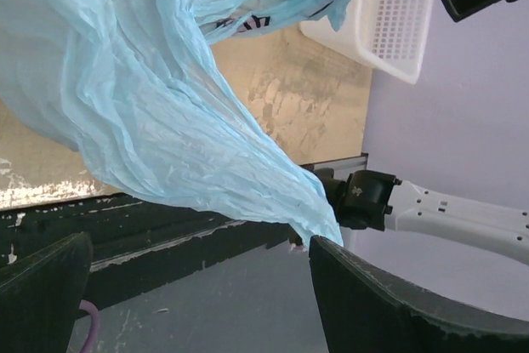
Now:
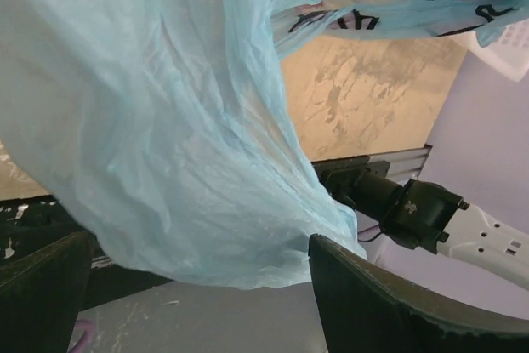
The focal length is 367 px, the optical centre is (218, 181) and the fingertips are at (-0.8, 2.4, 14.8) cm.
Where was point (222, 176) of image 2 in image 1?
[169, 114]
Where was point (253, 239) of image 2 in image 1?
[202, 164]
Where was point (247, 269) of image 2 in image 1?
[198, 191]
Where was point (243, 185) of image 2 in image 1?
[188, 123]
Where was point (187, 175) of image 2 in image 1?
[138, 110]
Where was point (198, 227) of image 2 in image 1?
[153, 151]
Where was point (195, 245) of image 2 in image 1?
[152, 166]
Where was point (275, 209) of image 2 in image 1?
[220, 144]
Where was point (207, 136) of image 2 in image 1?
[154, 86]
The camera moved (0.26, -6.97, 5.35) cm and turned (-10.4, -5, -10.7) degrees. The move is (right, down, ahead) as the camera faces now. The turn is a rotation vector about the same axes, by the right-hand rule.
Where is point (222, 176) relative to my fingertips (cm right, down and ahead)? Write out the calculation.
In image 1: (169, 114)
Lens distortion: small
Corrected for the turn = (169, 114) rotated by (10.4, 5, 10.7) degrees = (220, 38)
Parallax in y = 38 - 176 = -138 px
Pixels from centre = 38 - 181 = -143 px
Depth = (focal length * move down - pixels from centre * move ahead) / parallax = (367 * (-6.97) - (-143) * 5.35) / (-138) = (-2557.99 - (-765.05)) / (-138) = -1792.94 / (-138) = 13.0 cm
Right of the camera = (x - centre x) * depth / focal length = (222 - 218) * 13.0 / 367 = 0.1 cm
Down from the camera = (y - centre y) * depth / focal length = (176 - 181) * 13.0 / 367 = -0.2 cm
Offset = (right, down, depth) - fingertips = (0.1, -0.2, 13.0) - (-0.8, 2.4, 14.8) = (0.9, -2.6, -1.8) cm
Would closing now pinch that exact spot? no
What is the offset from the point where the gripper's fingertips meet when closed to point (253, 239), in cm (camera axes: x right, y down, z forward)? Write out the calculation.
In image 1: (202, 164)
Lens distortion: small
Corrected for the turn = (202, 164) rotated by (10.4, 5, 10.7) degrees = (244, 97)
Parallax in y = 97 - 239 = -142 px
Pixels from centre = 97 - 181 = -84 px
Depth = (focal length * move down - pixels from centre * move ahead) / parallax = (367 * (-6.97) - (-84) * 5.35) / (-142) = (-2557.99 - (-449.4)) / (-142) = -2108.59 / (-142) = 14.8 cm
Right of the camera = (x - centre x) * depth / focal length = (253 - 218) * 14.8 / 367 = 1.4 cm
Down from the camera = (y - centre y) * depth / focal length = (239 - 181) * 14.8 / 367 = 2.3 cm
Offset = (right, down, depth) - fingertips = (1.4, 2.3, 14.8) - (-0.8, 2.4, 14.8) = (2.2, -0.1, 0.0) cm
Would closing now pinch that exact spot? maybe
